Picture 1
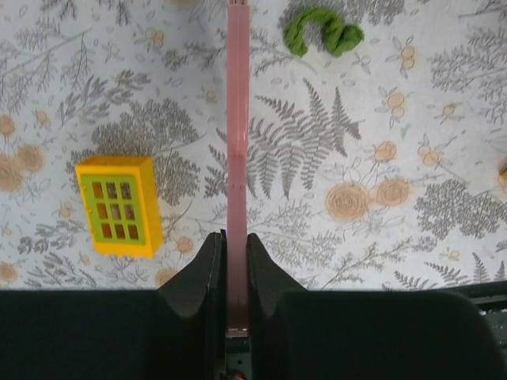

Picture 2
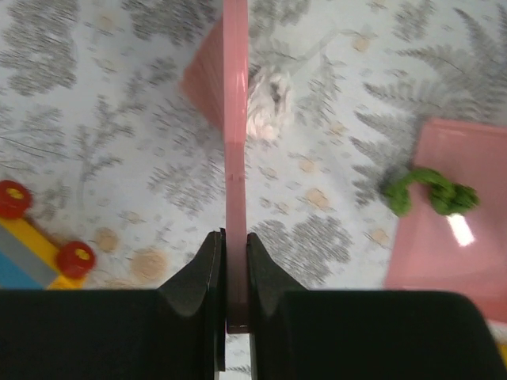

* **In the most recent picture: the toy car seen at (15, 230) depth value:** 234 millimeters
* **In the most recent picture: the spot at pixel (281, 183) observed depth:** 254 millimeters
